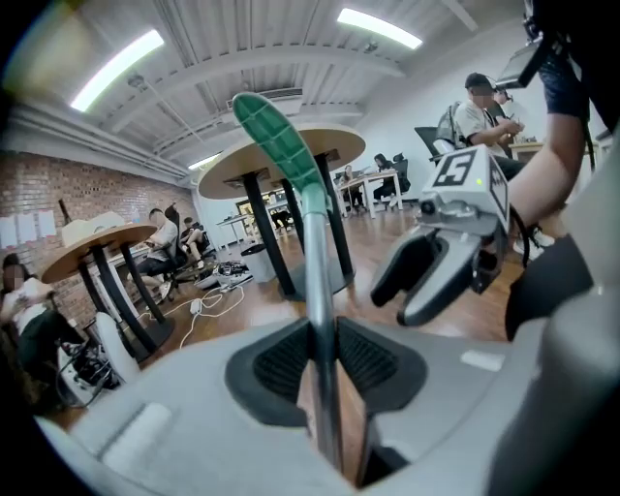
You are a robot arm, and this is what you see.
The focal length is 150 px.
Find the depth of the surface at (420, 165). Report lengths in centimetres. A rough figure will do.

240 cm

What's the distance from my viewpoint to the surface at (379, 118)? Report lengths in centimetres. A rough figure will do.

275 cm

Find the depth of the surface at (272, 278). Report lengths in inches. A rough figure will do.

46 in

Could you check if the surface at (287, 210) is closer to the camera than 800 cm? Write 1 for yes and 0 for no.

1

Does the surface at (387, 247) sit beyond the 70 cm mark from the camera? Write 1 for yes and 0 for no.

1

